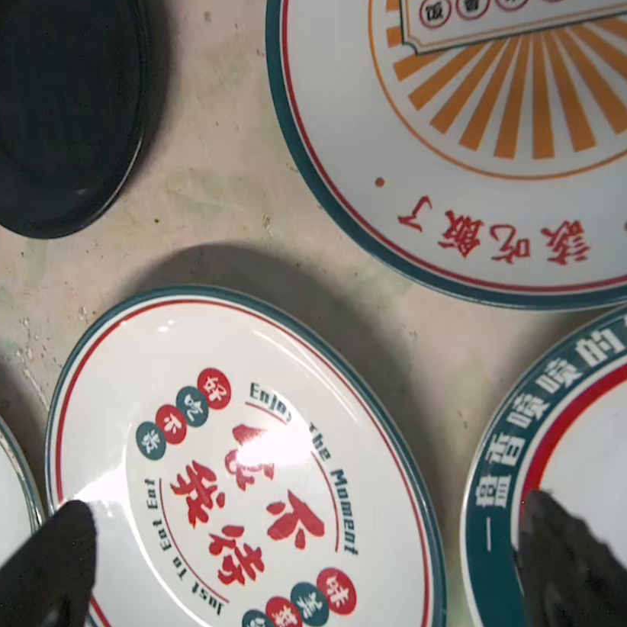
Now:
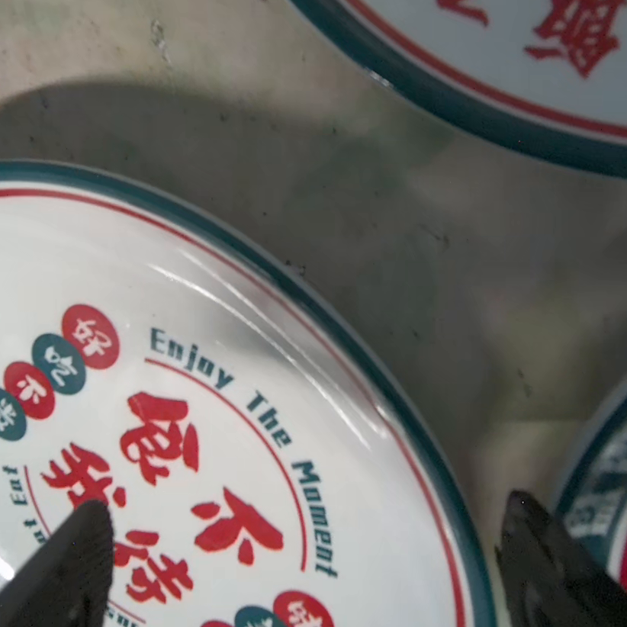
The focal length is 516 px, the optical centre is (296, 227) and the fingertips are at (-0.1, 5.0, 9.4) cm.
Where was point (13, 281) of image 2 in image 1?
[174, 353]
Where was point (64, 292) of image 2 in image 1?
[202, 360]
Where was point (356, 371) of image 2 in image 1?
[370, 410]
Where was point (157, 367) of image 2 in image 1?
[252, 407]
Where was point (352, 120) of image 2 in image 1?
[364, 269]
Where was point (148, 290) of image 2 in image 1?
[252, 359]
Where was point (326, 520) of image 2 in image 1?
[351, 512]
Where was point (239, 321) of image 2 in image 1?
[305, 378]
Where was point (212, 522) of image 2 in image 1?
[279, 516]
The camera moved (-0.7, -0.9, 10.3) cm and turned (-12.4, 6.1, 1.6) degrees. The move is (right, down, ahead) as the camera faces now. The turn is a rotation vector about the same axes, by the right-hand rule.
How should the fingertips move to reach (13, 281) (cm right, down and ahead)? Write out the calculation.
Same point in image 1: (174, 353)
Lens distortion: small
Corrected for the turn = (174, 353) rotated by (12.4, -6.1, -1.6) degrees = (121, 245)
Shift in x = 121 - 13 = 108 px
Pixels from centre = 121 - 296 = -175 px
Depth = (focal length * move right - pixels from centre * move ahead) / shift = (516 * (-0.7) - (-175) * 10.3) / 108 = (-361.2 - (-1802.5)) / 108 = 1441.3 / 108 = 13.3 cm
Right of the camera = (x - centre x) * depth / focal length = (13 - 296) * 13.3 / 516 = -7.3 cm
Down from the camera = (y - centre y) * depth / focal length = (281 - 227) * 13.3 / 516 = 1.4 cm
Offset = (right, down, depth) - fingertips = (-7.3, 1.4, 13.3) - (-0.1, 5.0, 9.4) = (-7.2, -3.6, 3.9) cm
Between the fingers? no
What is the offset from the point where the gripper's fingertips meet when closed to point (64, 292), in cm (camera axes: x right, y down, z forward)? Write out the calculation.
Same point in image 1: (202, 360)
Lens distortion: small
Corrected for the turn = (202, 360) rotated by (12.4, -6.1, -1.6) degrees = (150, 251)
Shift in x = 150 - 64 = 86 px
Pixels from centre = 150 - 296 = -146 px
Depth = (focal length * move right - pixels from centre * move ahead) / shift = (516 * (-0.7) - (-146) * 10.3) / 86 = (-361.2 - (-1503.8)) / 86 = 1142.6 / 86 = 13.3 cm
Right of the camera = (x - centre x) * depth / focal length = (64 - 296) * 13.3 / 516 = -6.0 cm
Down from the camera = (y - centre y) * depth / focal length = (292 - 227) * 13.3 / 516 = 1.7 cm
Offset = (right, down, depth) - fingertips = (-6.0, 1.7, 13.3) - (-0.1, 5.0, 9.4) = (-5.9, -3.3, 3.9) cm
Between the fingers? no
